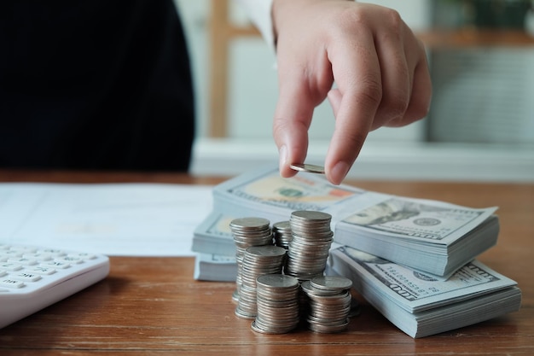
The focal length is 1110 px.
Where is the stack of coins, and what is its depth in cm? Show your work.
Pixel: (246, 240)
Endpoints: (232, 298), (255, 218)
Span in the image = sqrt((255 - 232)**2 + (298 - 218)**2) = 83 px
Actual span ~ 4.5 cm
Depth = focal length * actual span / span in the image = 1110 * 4.5 / 83 = 60.2 cm
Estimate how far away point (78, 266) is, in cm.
61.8
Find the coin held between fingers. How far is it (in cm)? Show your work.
Pixel: (307, 168)
Endpoints: (289, 165), (323, 170)
Span in the image = sqrt((323 - 289)**2 + (170 - 165)**2) = 34 px
Actual span ~ 1.9 cm
Depth = focal length * actual span / span in the image = 1110 * 1.9 / 34 = 62.0 cm
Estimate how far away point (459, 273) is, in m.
0.606
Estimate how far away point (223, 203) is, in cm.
70.1
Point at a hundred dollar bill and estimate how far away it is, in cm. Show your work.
Pixel: (360, 218)
Endpoints: (214, 193), (496, 242)
Span in the image = sqrt((496 - 214)**2 + (242 - 193)**2) = 286 px
Actual span ~ 17.1 cm
Depth = focal length * actual span / span in the image = 1110 * 17.1 / 286 = 66.4 cm
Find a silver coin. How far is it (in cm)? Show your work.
Pixel: (332, 283)
Endpoints: (311, 282), (351, 283)
Span in the image = sqrt((351 - 311)**2 + (283 - 282)**2) = 40 px
Actual span ~ 2.1 cm
Depth = focal length * actual span / span in the image = 1110 * 2.1 / 40 = 58.3 cm
